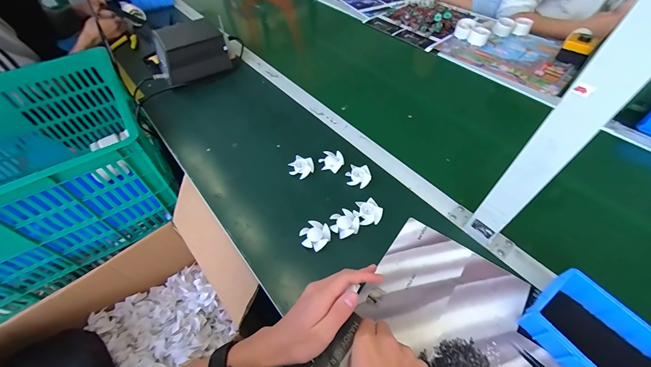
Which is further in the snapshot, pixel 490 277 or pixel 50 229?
pixel 50 229

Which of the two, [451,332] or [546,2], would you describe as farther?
[546,2]

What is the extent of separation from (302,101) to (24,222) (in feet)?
1.990

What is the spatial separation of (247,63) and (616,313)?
888 mm

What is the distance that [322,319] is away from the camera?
1.017 feet

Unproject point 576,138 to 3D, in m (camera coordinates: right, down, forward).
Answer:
(0.237, -0.042, 0.261)

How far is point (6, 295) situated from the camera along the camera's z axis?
0.612m

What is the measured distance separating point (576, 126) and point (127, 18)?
1112mm

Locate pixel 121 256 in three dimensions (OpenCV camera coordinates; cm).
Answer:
(-44.1, 15.8, 59.9)

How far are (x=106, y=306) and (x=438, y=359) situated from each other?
0.741m

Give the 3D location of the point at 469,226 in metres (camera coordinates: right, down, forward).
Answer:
(0.226, 0.067, 0.436)

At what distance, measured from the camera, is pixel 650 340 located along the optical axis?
1.026 ft

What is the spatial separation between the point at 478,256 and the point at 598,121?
0.243 meters

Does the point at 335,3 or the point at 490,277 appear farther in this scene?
the point at 335,3

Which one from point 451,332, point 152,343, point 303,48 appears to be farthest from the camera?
point 303,48

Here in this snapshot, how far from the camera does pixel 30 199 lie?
0.504m

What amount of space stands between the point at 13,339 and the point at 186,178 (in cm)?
44.1

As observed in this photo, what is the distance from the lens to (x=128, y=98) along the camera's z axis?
715 millimetres

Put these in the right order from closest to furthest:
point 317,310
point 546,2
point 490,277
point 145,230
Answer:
point 317,310
point 490,277
point 145,230
point 546,2

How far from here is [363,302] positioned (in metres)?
0.385

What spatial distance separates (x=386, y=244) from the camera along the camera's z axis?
439 millimetres

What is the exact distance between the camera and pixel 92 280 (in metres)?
0.583

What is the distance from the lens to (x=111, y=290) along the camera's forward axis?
0.633 metres
